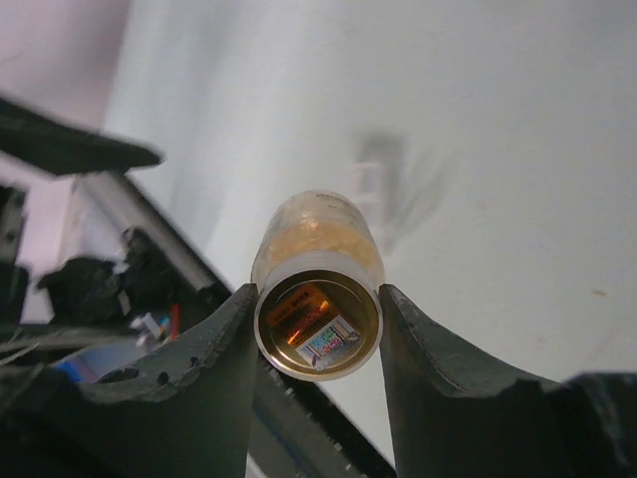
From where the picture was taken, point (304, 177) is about 0.429 m away.
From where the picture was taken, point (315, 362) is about 0.133 m away.
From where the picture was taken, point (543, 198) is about 0.298 m away.
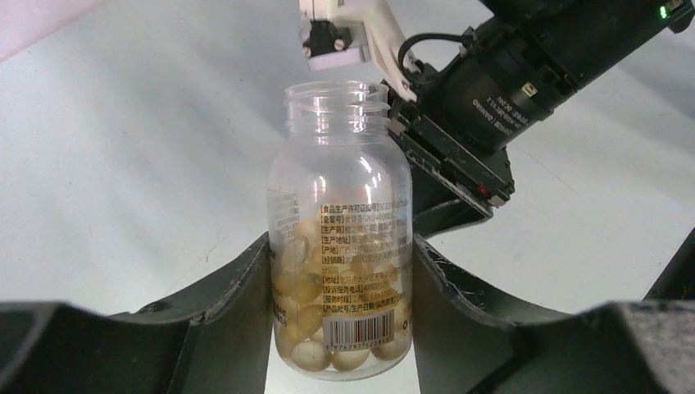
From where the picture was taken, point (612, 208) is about 0.342 m away.
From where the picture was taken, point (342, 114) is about 0.112 m away.
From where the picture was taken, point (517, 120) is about 0.188 m away.
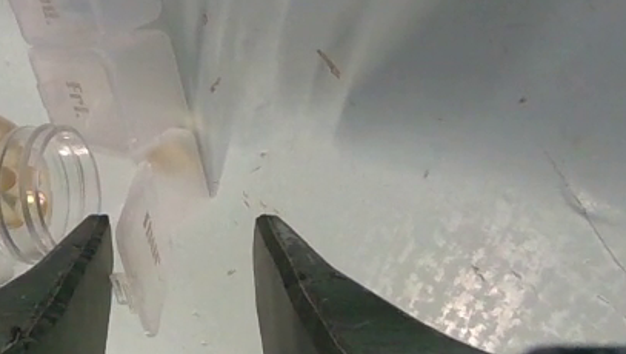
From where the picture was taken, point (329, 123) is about 0.151 m away.
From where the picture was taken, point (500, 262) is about 0.142 m away.
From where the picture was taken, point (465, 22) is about 0.123 m away.
